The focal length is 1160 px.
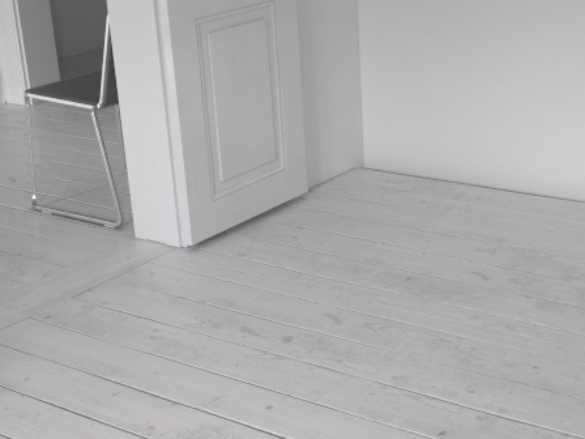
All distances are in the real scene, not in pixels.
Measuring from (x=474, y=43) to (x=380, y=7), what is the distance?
434mm

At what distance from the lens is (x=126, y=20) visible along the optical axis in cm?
385

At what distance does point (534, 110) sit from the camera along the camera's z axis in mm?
4298

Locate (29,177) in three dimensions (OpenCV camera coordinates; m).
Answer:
(-1.12, -0.18, 4.97)

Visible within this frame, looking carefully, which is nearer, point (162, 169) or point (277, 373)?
point (277, 373)

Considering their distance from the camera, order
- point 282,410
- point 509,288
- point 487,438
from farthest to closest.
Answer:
point 509,288 → point 282,410 → point 487,438

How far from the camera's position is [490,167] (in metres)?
4.49

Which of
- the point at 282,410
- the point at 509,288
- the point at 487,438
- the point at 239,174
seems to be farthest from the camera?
the point at 239,174

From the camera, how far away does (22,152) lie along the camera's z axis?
5.36 meters

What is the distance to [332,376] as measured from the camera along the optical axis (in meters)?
3.03

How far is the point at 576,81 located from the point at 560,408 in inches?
67.7

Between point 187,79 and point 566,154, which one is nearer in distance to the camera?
point 187,79

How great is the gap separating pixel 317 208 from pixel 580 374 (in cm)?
160

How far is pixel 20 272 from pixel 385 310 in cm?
129

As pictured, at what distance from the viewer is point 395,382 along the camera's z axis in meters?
2.98

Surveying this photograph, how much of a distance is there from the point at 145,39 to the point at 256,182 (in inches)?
26.9

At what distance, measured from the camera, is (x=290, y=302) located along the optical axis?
11.5 feet

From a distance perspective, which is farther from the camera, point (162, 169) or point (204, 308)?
point (162, 169)

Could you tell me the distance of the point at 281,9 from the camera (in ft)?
13.7

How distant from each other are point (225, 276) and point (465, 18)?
4.64 ft

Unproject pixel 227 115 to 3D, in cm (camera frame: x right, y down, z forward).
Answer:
(-22, -36, 402)

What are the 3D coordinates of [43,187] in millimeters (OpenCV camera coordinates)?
(-1023, -130, 4809)

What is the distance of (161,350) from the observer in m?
3.25
